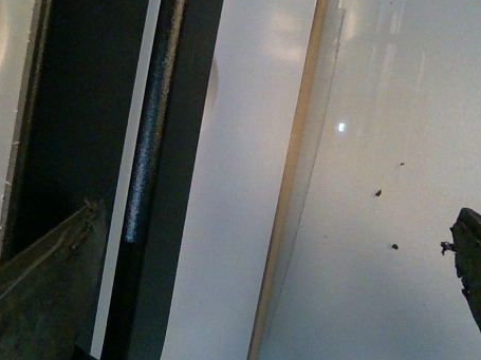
The black bar handle at column 154, row 83 — depth? Use a full sentence.
Relative to the camera, the black bar handle at column 154, row 83 sits at a depth of 0.083 m.
Should the hand be moved left or right to match up with the black bar handle at column 154, row 83? Use a full sentence.
With the gripper as reference, the black bar handle at column 154, row 83 sits to the left.
The black bar handle at column 154, row 83 - up or down from the gripper axis in the wrist image? Use a full sentence.
To aim directly at the black bar handle at column 154, row 83, the end effector must shift, in its own camera frame, up.
